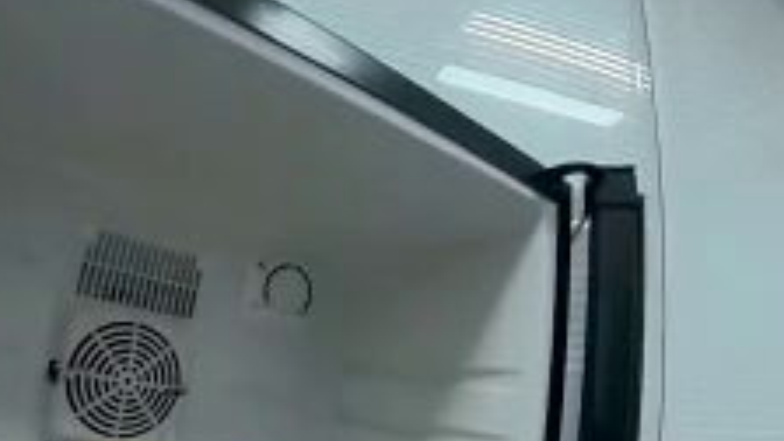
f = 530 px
By my estimate, the fan grille is 0.335 metres from the camera.
The physical width of the fan grille comes out to 0.085 metres.
